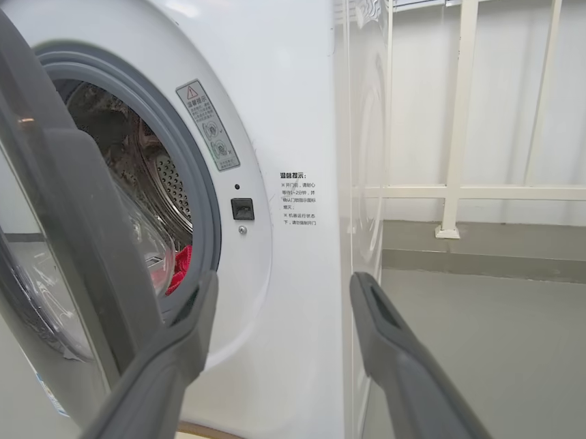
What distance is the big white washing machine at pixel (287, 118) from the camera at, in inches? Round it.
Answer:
11 inches
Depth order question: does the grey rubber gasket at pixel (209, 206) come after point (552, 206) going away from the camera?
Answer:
no
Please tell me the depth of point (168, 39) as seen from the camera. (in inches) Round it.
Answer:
11 inches
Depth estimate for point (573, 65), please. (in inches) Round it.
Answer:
36 inches
